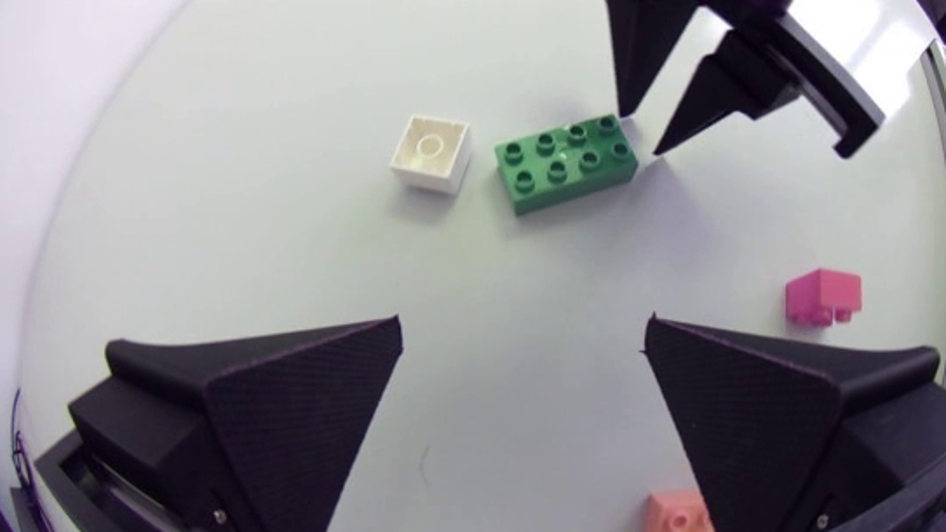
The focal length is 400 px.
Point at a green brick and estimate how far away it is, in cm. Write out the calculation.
Pixel: (570, 163)
Endpoints: (503, 181), (628, 142)
Size in pixels = sqrt((628 - 503)^2 + (181 - 142)^2) = 131 px
Physical size: about 6.2 cm
Distance from the camera = focal length * physical size / size in pixels = 400 * 6.2 / 131 = 18.9 cm
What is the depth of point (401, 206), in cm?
19.8
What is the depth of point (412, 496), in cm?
14.7
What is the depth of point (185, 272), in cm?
19.0
